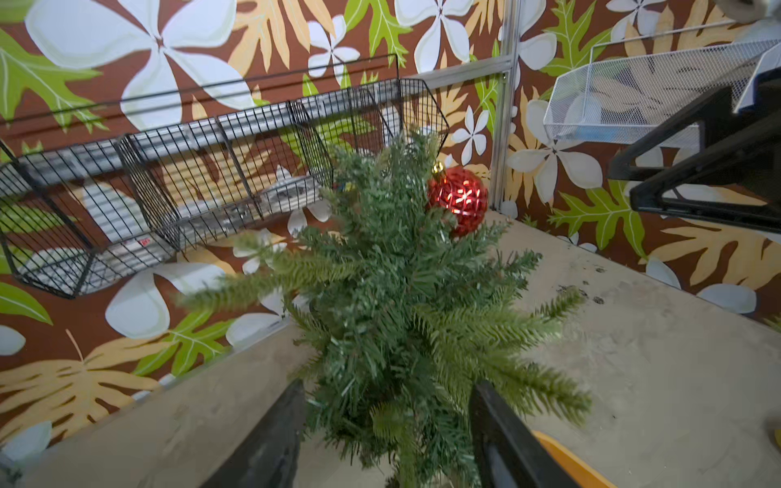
To grab the red bauble, should the operator jog the gripper to the left or right, as seen in the camera image?
A. left B. right
=> B. right
If the gripper was sweeping rightward in the camera view to line up with the red bauble and stopped now, which describes its error, overshot or stopped short?
A. stopped short B. overshot
=> A. stopped short
